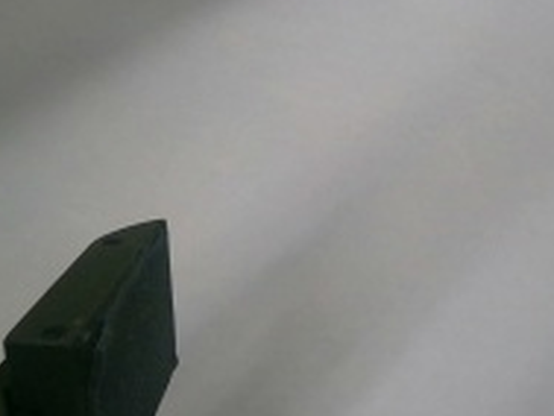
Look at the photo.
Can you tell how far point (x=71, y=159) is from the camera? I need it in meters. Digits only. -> 0.168
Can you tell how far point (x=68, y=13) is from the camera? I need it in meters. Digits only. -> 0.195
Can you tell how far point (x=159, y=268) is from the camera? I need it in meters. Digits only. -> 0.097
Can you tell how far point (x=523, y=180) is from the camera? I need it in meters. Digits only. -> 0.193
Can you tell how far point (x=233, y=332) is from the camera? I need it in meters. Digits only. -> 0.152
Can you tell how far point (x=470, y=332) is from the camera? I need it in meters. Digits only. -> 0.163
